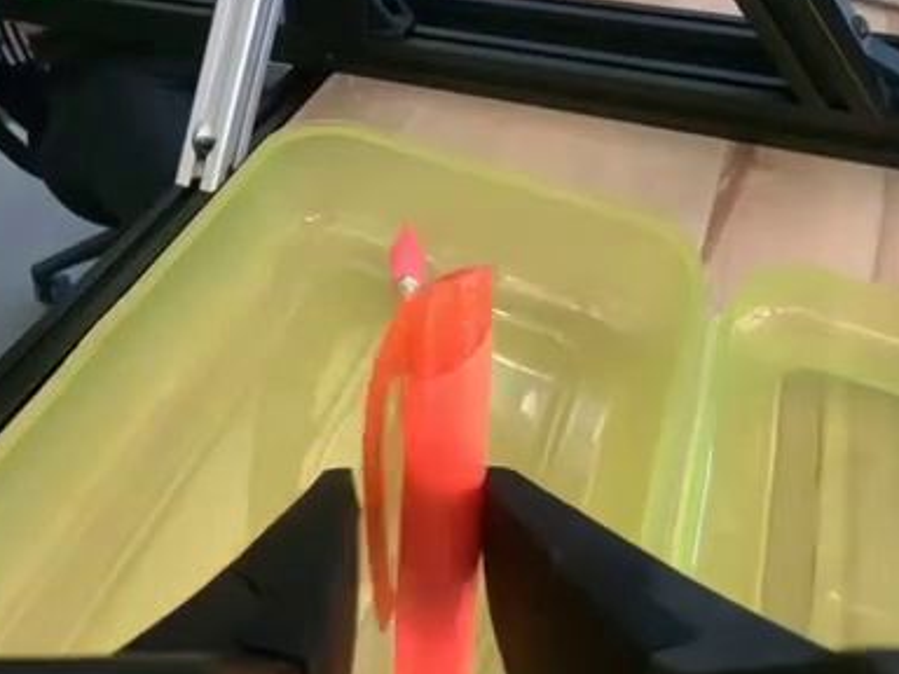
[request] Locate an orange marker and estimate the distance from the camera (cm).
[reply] column 434, row 473, 10 cm
